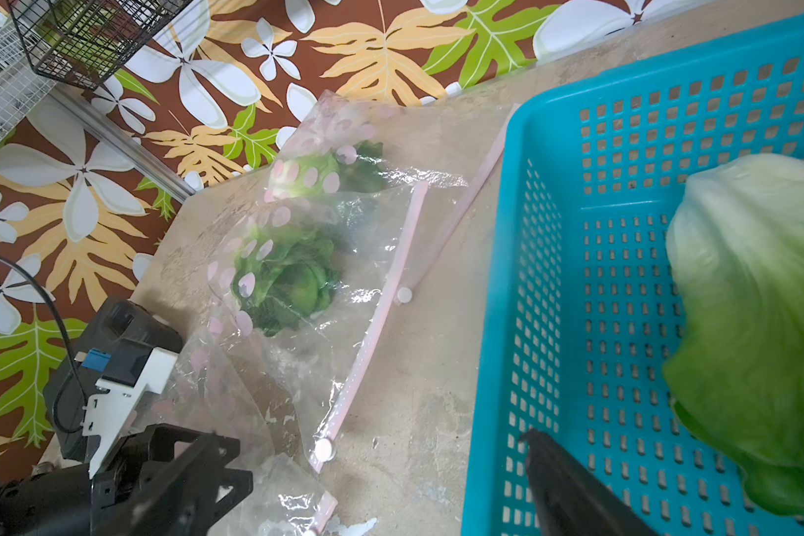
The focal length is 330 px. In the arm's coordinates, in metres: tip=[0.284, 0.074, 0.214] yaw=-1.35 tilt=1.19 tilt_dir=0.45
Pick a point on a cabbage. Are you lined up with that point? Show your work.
Cabbage: at (755, 371)
Where the gripper would land, going straight down: (470, 491)
Error right in the picture ≈ 0.134 m
Error up in the picture ≈ 0.042 m
Picture right, in the arm's axes = (cos(yaw), sin(yaw)) = (cos(-1.35), sin(-1.35)) = (0.219, -0.976)
Picture up, in the arm's axes = (-sin(yaw), cos(yaw)) = (0.976, 0.219)
Move = error right × picture right + error up × picture up = 0.134 × (0.219, -0.976) + 0.042 × (0.976, 0.219) = (0.070, -0.122) m
Goal = tip + move = (0.284, 0.074) + (0.070, -0.122) = (0.354, -0.048) m
Distance to move = √(0.070² + (-0.122)²) = 0.141 m
Lined up (within 0.02 m)? 0.141 ≥ 0.02, so no
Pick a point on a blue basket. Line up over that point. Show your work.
Blue basket: at (610, 139)
Where the gripper would land, going straight down: (470, 491)
Error right in the picture ≈ 0.142 m
Error up in the picture ≈ 0.219 m
Picture right, in the arm's axes = (cos(yaw), sin(yaw)) = (cos(-1.35), sin(-1.35)) = (0.219, -0.976)
Picture up, in the arm's axes = (-sin(yaw), cos(yaw)) = (0.976, 0.219)
Move = error right × picture right + error up × picture up = 0.142 × (0.219, -0.976) + 0.219 × (0.976, 0.219) = (0.245, -0.091) m
Goal = tip + move = (0.284, 0.074) + (0.245, -0.091) = (0.529, -0.017) m
Distance to move = √(0.245² + (-0.091)²) = 0.261 m
Already lined up (within 0.02 m)? 0.261 ≥ 0.02, so no
